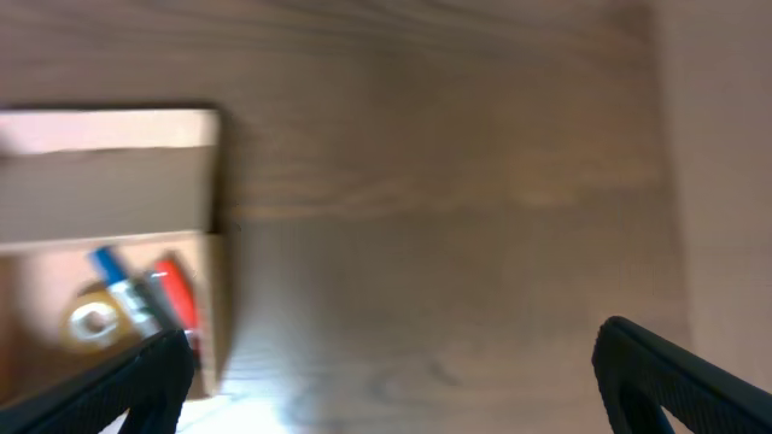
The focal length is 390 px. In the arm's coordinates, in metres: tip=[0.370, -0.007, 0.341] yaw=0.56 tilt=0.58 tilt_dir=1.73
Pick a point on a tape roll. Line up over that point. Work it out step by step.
Tape roll: pixel (94, 326)
Going straight down, the gripper lands at: (305, 277)
Gap right in the image ≈ -0.204 m
Gap up in the image ≈ -0.045 m
Image right, in the arm's axes = (cos(yaw), sin(yaw)) = (cos(0.56), sin(0.56)) = (0.847, 0.531)
Image up, in the arm's axes = (-sin(yaw), cos(yaw)) = (-0.531, 0.847)
Move = gap right × image right + gap up × image up = -0.204 × (0.847, 0.531) + (-0.045) × (-0.531, 0.847) = (-0.149, -0.146) m
New position = tip + move = (0.370, -0.007) + (-0.149, -0.146) = (0.221, -0.153) m
Length of the move = √((-0.149)² + (-0.146)²) = 0.209 m
Lined up before moving (within 0.02 m)? 0.209 ≥ 0.02, so no
